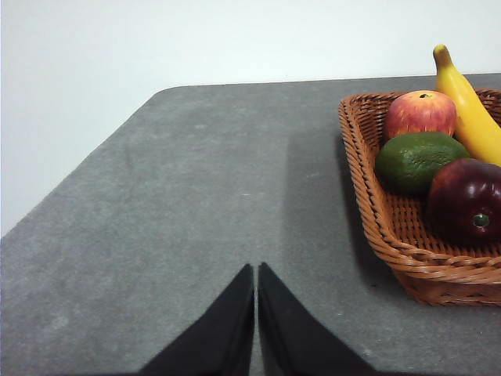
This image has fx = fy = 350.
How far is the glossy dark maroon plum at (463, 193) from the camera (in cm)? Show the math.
Physical size ~ 6.5 cm
Edges: (463, 158), (463, 244)
Size in the image = 244 - 158 = 86 px
Distance from the camera = focal length * physical size / size in the image = 350 * 6.5 / 86 = 26.5 cm
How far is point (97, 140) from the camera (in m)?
0.808
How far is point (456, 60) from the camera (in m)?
0.667
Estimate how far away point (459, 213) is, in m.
0.256
